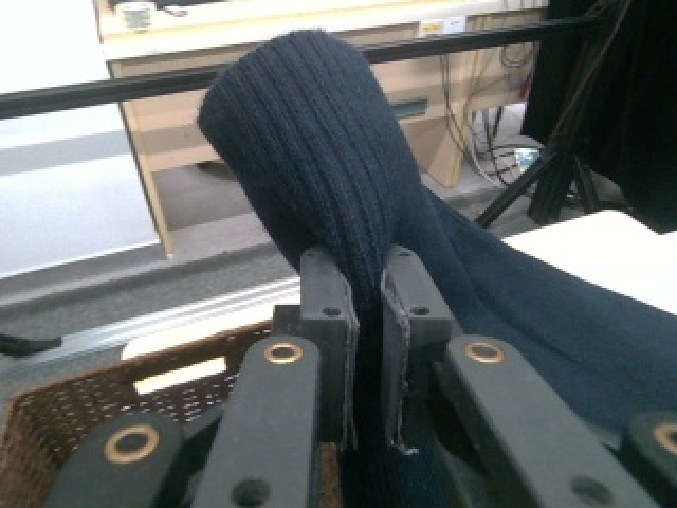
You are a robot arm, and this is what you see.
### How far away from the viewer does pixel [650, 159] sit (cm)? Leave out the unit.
154.3

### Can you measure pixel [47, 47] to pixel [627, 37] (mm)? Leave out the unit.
1577

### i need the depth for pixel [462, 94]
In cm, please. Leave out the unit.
171.5

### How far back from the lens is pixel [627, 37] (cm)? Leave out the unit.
137.1

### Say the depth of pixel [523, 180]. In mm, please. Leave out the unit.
1677

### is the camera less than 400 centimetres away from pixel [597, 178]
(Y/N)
Y

